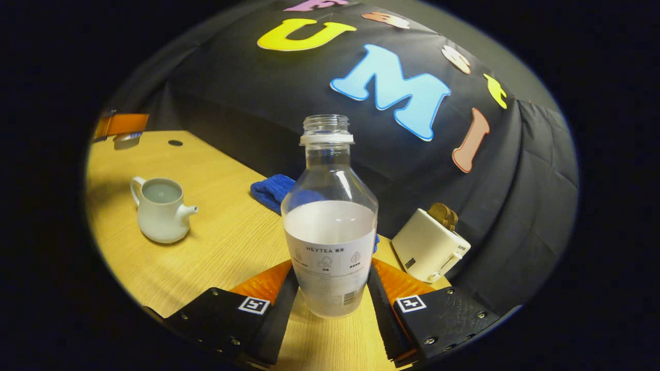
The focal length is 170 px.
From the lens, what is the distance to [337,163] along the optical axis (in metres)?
0.096

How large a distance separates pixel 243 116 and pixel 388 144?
0.452m

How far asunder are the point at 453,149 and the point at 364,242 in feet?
1.890

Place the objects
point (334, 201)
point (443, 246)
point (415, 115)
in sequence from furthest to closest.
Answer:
point (415, 115) > point (443, 246) > point (334, 201)

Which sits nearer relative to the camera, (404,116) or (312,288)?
(312,288)

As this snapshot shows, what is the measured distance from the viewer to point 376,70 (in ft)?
1.188

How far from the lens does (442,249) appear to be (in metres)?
0.281

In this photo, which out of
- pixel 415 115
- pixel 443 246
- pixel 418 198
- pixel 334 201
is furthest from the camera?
pixel 418 198

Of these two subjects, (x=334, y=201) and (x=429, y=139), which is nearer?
(x=334, y=201)

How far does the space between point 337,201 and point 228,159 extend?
54.4cm

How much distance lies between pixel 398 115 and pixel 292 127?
0.311 metres

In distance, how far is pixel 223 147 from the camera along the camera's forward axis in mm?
452

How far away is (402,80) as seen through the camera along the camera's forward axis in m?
0.374

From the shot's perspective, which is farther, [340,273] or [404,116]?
[404,116]

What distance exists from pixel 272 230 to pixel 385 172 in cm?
35.5

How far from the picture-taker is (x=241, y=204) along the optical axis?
1.004ft

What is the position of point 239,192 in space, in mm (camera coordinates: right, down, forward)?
(-218, 9, 343)

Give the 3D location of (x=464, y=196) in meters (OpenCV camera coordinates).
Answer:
(0.533, 0.031, 0.504)

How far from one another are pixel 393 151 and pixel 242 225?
1.428 feet

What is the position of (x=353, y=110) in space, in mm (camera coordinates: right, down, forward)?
(59, -248, 402)

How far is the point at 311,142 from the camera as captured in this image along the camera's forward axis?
0.091 metres

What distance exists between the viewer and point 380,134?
1.396 ft

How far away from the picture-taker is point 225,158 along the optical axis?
18.55 inches
